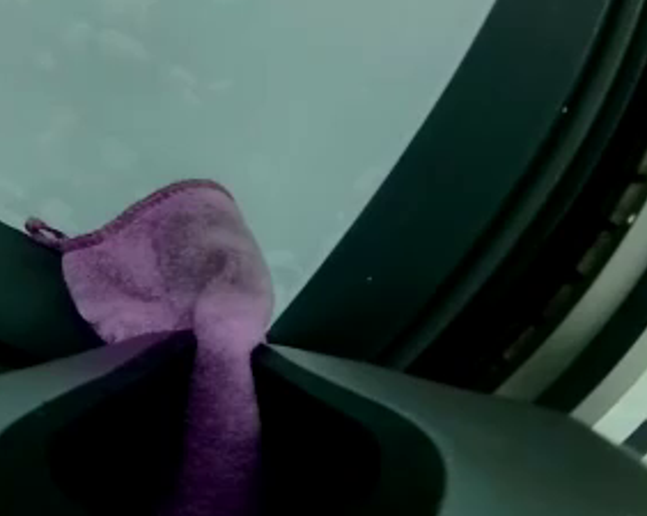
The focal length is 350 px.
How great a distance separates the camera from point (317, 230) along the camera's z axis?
0.493 feet

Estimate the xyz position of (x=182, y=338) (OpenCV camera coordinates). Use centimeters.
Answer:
(-4.1, 2.6, 10.0)

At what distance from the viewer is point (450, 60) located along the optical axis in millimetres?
120

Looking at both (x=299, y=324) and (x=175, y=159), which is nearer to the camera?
(x=175, y=159)

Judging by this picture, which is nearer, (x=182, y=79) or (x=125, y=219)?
(x=182, y=79)

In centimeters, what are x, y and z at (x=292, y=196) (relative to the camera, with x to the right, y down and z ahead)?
(-1.2, -2.4, 13.7)

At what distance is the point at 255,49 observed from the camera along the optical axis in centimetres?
9.8

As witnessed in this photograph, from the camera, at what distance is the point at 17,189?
0.10m

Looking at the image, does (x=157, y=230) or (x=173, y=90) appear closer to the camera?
(x=173, y=90)

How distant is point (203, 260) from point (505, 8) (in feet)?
0.48

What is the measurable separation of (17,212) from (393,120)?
16.0cm

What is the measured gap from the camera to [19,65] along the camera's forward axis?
0.08 metres

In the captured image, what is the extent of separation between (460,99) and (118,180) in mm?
133

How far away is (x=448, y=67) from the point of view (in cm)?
12.2

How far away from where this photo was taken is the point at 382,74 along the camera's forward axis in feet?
0.38

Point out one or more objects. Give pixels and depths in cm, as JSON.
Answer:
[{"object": "cloth", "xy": [168, 264], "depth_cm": 11.7}]

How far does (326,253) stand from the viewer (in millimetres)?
158

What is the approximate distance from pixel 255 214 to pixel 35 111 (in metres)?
0.10
